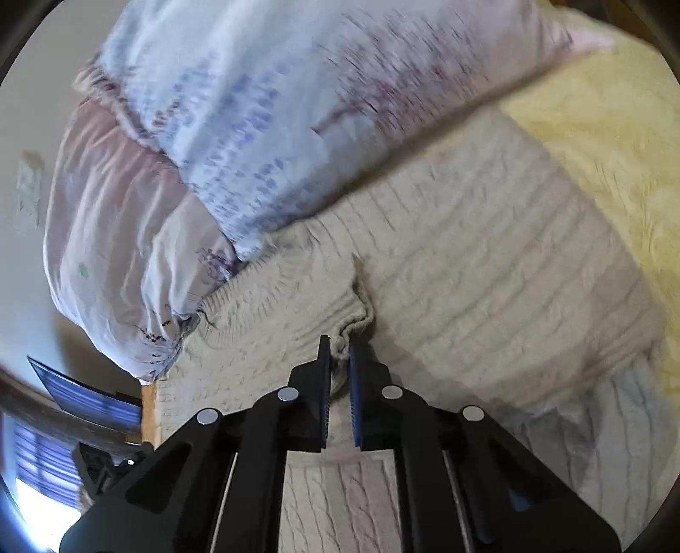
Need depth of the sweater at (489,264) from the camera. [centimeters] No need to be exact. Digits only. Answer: 10
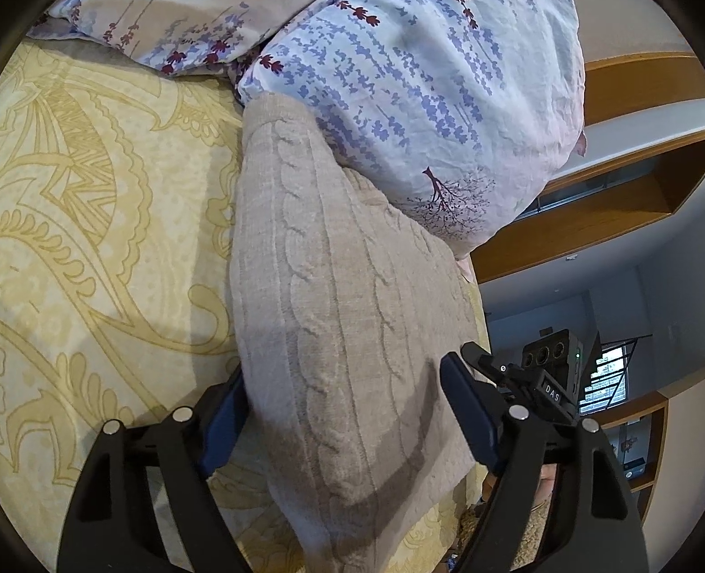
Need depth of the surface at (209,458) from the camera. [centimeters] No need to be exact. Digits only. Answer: 6
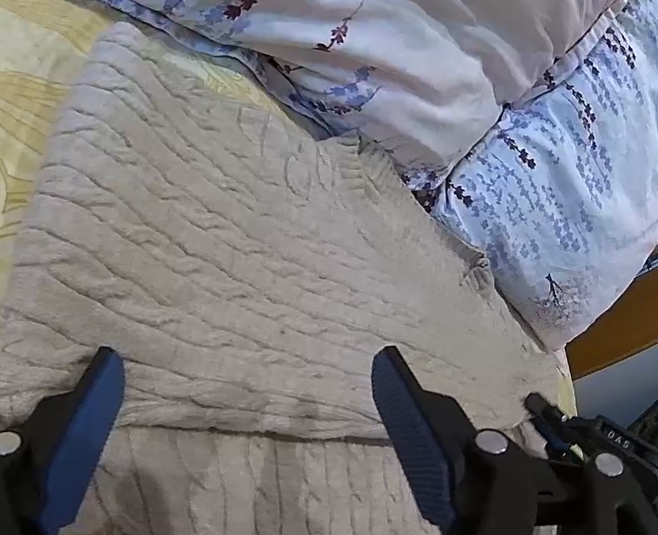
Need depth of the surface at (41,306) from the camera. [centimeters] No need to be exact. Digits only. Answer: 10
